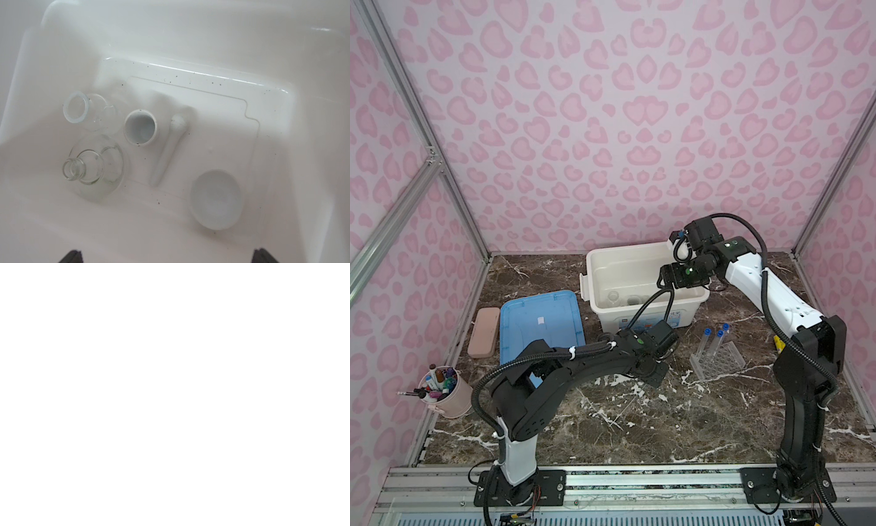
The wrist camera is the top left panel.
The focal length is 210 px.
**Question:** What lateral and vertical jog brings the TCP onto the line toward the white bin at 0,53 in meters? Tell me briefly.
**Answer:** I'd say 0.16 m left and 0.07 m up.

**Question:** Quick sanity check: is the white cup at 140,127 closer than 0.38 m to the end effector tips?
**Answer:** Yes.

**Question:** How far forward of the tool tip is the pestle at 168,152, along the tool axis in meters? Tell me briefly.
**Answer:** I'd say 0.18 m.

**Question:** Please say if the flask at 95,169 is on the left or right of the tool. Tell me briefly.
**Answer:** Confirmed: left.

**Question:** Should the jaws be shifted right to match up with the white dish at 216,199?
**Answer:** Yes.

**Question:** Are you pointing at the pestle at 168,152 closely enough that the miss is under 0.03 m?
**Answer:** No.

